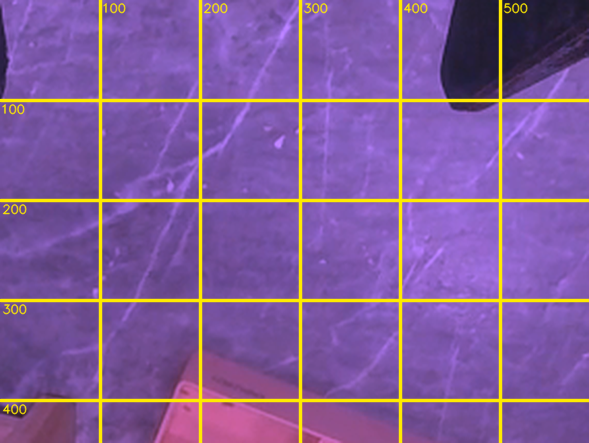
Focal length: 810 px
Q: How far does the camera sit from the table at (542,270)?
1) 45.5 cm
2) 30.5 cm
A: 1) 45.5 cm
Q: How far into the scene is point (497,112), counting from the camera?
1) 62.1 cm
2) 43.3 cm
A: 2) 43.3 cm
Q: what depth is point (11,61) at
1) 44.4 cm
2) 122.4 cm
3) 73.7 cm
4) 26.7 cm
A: 1) 44.4 cm
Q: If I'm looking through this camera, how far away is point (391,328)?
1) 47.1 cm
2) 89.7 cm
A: 1) 47.1 cm
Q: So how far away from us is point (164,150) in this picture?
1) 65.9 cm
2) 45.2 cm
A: 2) 45.2 cm
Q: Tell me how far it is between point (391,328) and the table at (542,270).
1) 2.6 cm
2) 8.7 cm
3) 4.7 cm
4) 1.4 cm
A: 2) 8.7 cm
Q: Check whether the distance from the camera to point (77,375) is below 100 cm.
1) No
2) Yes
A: 2) Yes
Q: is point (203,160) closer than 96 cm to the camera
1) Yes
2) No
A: 1) Yes
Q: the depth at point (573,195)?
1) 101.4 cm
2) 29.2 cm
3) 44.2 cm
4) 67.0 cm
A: 3) 44.2 cm
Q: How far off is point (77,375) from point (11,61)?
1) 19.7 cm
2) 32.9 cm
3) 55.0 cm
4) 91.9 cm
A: 1) 19.7 cm
